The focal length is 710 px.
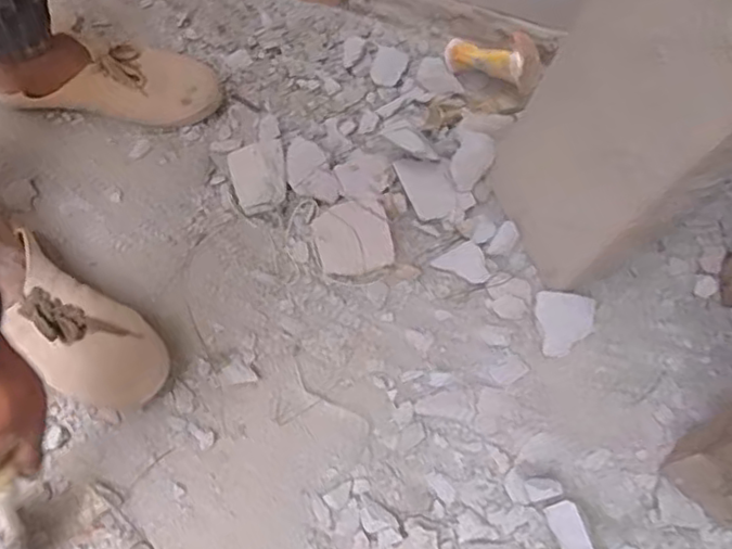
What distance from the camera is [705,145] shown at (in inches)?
18.65

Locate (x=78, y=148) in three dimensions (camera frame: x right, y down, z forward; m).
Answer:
(-0.330, -0.145, 0.789)

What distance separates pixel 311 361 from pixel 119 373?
18.4 centimetres

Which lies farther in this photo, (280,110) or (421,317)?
(280,110)

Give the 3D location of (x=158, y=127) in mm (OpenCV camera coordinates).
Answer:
(-240, -170, 801)

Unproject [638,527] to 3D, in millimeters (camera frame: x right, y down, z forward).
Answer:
(238, 222, 655)

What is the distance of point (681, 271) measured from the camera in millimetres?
755

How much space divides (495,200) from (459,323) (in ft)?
0.508

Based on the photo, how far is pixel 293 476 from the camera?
66.0 centimetres

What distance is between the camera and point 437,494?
2.150ft

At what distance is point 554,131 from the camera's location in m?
0.661

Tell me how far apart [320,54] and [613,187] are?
415 mm

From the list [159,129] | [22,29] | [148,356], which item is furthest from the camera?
[159,129]

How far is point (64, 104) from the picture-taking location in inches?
31.39

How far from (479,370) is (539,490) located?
0.395ft

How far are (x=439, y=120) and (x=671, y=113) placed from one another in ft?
1.042

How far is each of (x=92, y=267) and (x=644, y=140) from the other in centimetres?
53.8

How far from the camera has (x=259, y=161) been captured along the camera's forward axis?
2.478 ft

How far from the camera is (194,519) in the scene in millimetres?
643

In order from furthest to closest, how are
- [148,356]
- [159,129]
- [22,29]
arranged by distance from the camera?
[159,129] > [22,29] > [148,356]

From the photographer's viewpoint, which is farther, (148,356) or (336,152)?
(336,152)

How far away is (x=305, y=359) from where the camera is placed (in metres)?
0.700

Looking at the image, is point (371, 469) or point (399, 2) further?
point (399, 2)
